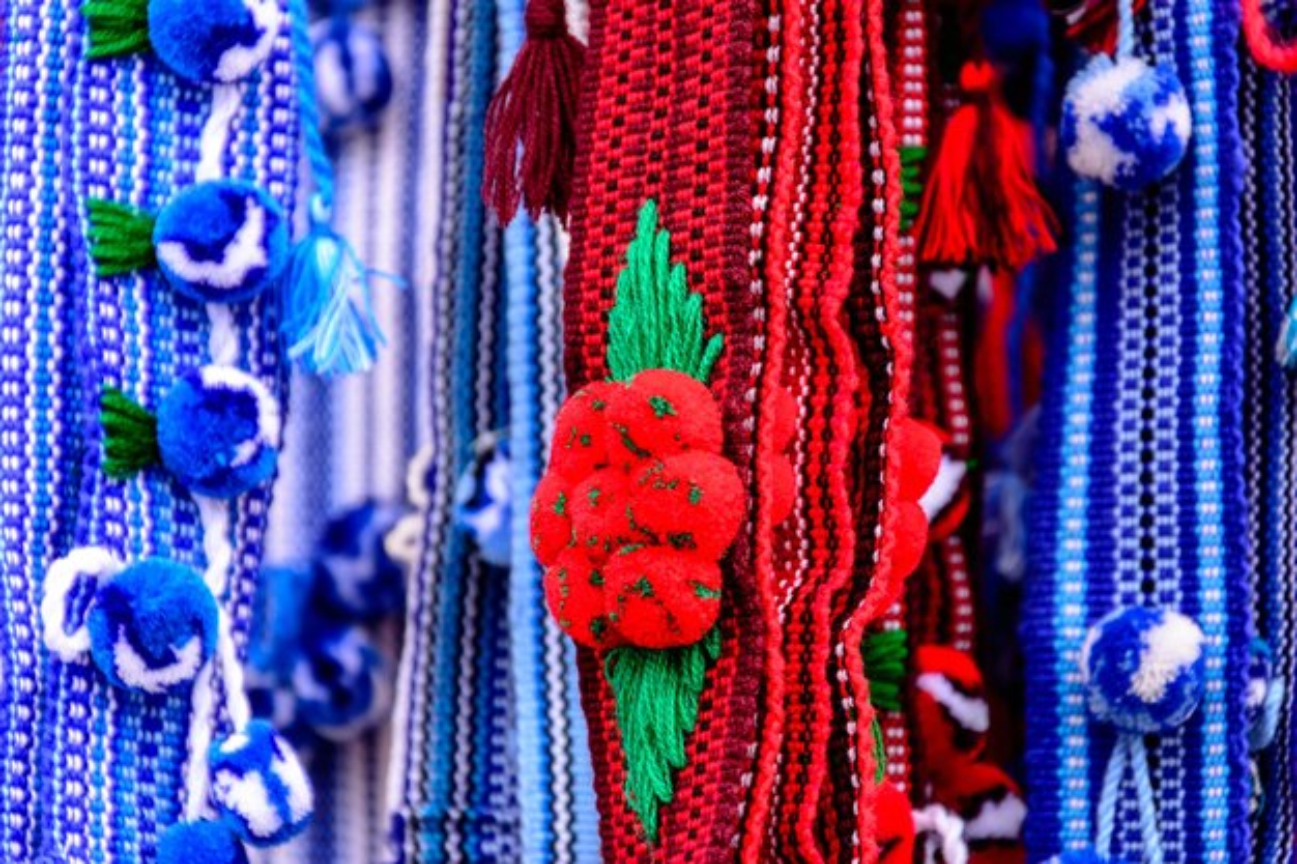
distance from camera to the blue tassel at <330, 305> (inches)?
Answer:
28.1
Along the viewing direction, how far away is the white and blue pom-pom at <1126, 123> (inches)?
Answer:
28.2
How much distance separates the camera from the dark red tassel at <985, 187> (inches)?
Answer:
28.6
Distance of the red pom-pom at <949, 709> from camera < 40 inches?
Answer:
yes
